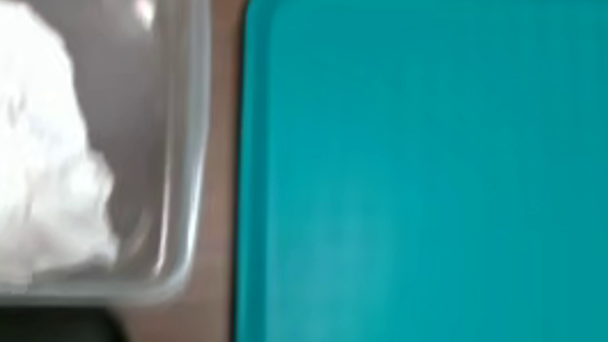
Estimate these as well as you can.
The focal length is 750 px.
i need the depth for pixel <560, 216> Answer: I'd say 44.0 cm.
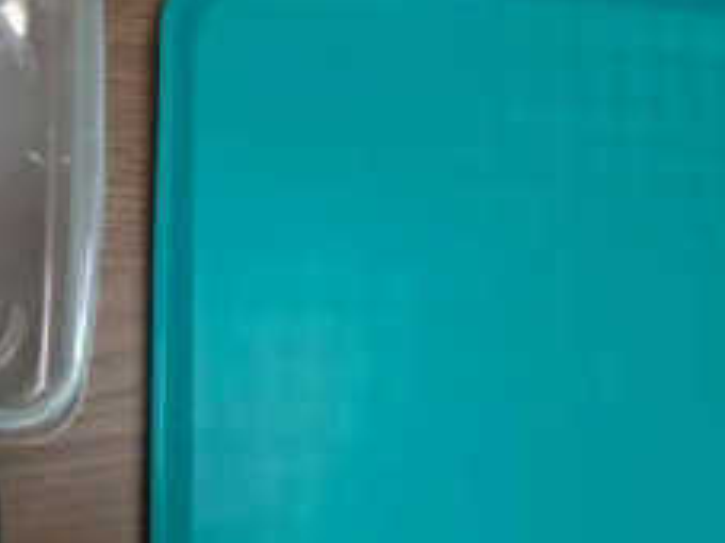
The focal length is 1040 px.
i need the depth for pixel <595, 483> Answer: I'd say 43.0 cm.
